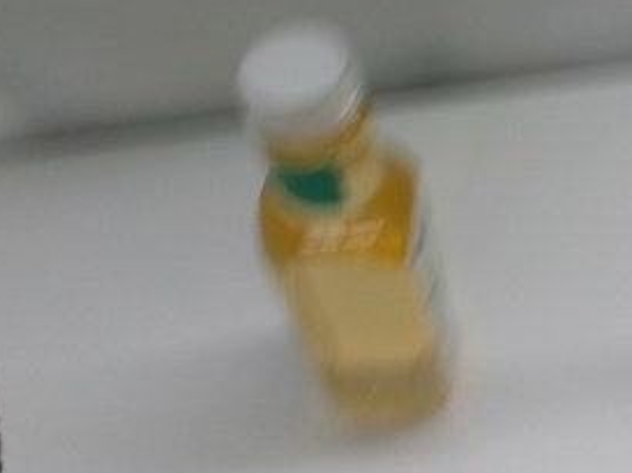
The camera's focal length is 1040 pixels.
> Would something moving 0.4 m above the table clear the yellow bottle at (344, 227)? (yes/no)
Yes.
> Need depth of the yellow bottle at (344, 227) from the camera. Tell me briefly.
0.352 m.
